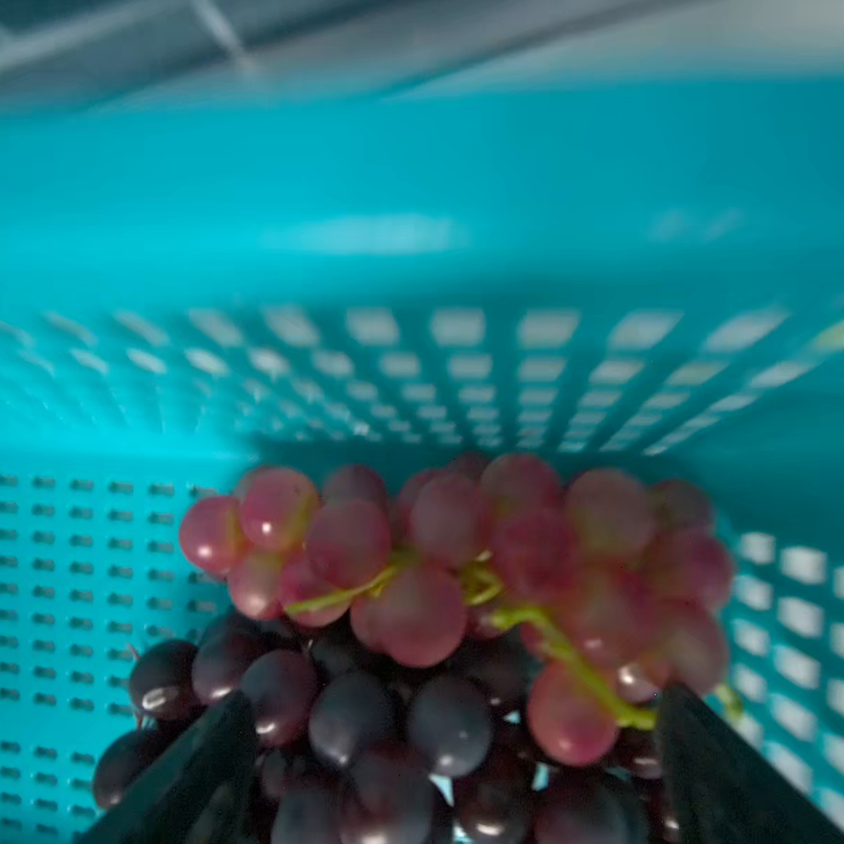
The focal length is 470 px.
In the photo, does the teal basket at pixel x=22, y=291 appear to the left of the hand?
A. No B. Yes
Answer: B. Yes
